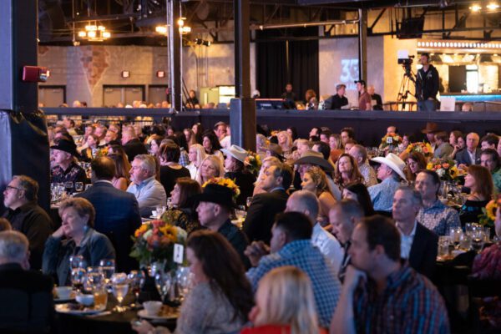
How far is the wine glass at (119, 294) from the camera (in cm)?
571.1
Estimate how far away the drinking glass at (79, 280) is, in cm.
592.2
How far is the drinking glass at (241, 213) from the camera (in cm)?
929.3
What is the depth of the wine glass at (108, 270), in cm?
603.1
